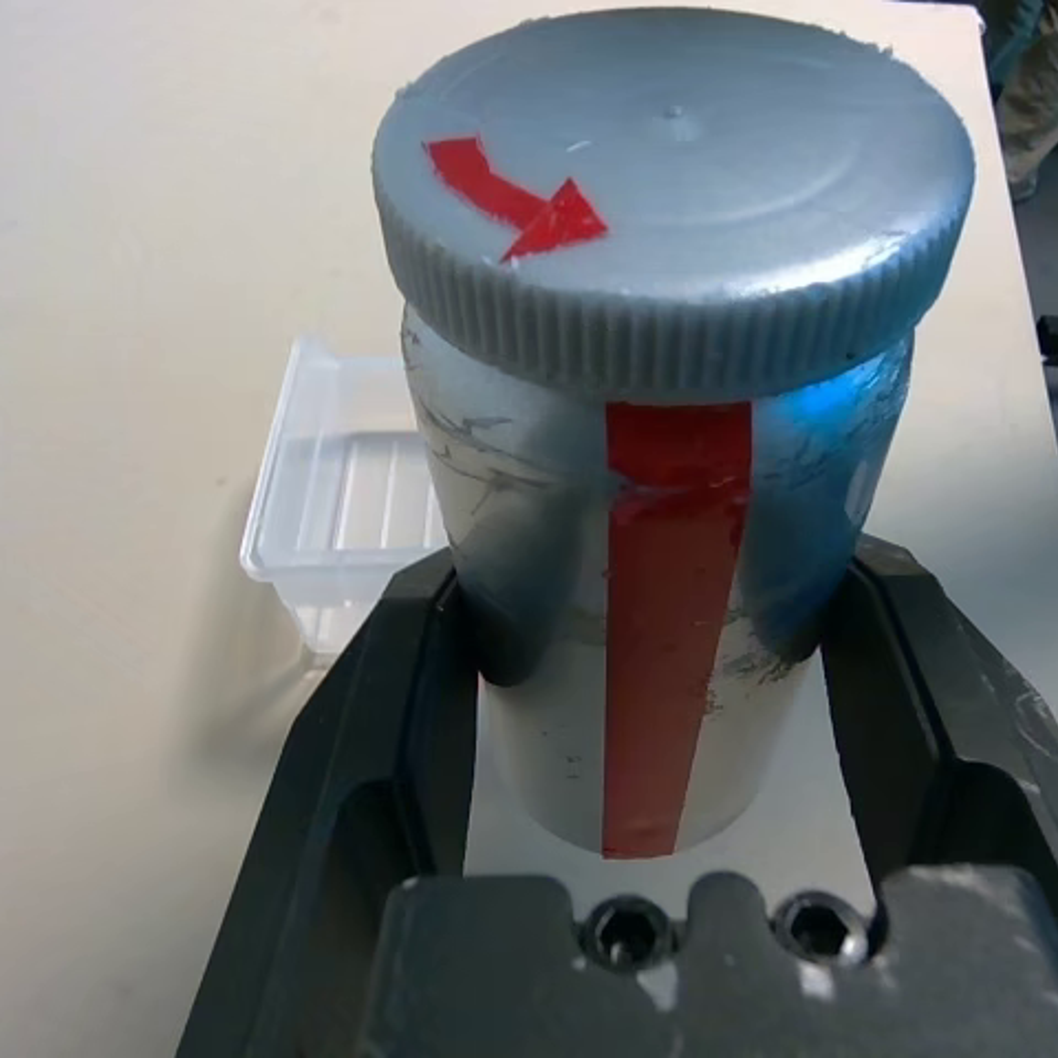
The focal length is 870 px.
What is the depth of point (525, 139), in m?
0.073
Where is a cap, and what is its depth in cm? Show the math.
Position in the image: (649, 208)
Endpoints: (380, 206), (966, 206)
Size in the image = 966 − 380 = 586 px
Actual size ≈ 4.7 cm
Depth = focal length × actual size / size in the image = 870 × 4.7 / 586 = 7.0 cm
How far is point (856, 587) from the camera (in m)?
0.102
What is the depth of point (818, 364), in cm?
6.7
